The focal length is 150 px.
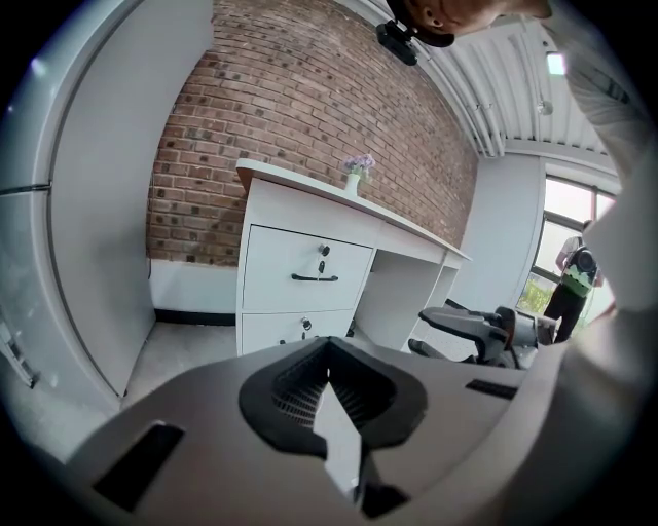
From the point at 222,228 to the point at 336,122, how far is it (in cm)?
85.5

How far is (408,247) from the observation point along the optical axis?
49.8cm

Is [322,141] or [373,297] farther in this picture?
[373,297]

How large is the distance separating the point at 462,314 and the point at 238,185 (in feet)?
2.86

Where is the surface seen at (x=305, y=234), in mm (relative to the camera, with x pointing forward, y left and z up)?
(306, 46, 56)

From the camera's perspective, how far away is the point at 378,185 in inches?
39.18

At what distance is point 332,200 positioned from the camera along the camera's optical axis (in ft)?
1.00

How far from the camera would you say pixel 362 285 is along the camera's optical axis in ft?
1.42

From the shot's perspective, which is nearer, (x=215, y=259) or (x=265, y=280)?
(x=265, y=280)

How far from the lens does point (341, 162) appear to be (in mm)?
822

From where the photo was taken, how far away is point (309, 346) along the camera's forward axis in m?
0.09

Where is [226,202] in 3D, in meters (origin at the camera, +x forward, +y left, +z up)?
(0.633, 0.484, 0.284)

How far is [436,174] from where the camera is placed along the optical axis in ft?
4.13

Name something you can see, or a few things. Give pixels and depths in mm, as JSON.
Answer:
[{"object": "dark bar handle", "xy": [315, 276], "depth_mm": 346}, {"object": "small flower vase", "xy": [354, 176], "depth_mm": 686}]

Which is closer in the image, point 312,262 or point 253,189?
point 253,189

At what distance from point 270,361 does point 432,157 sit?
6.021 feet

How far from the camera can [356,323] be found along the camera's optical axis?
1.16 meters

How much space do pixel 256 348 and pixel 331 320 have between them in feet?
0.70
